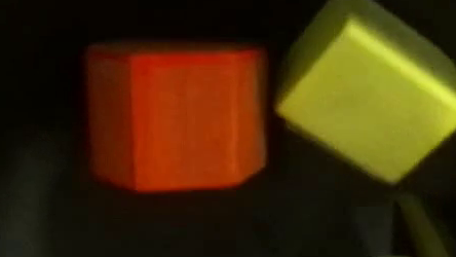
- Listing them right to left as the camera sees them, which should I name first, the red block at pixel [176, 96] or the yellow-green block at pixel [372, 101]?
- the yellow-green block
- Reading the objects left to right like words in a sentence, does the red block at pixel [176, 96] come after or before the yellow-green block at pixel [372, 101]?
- before
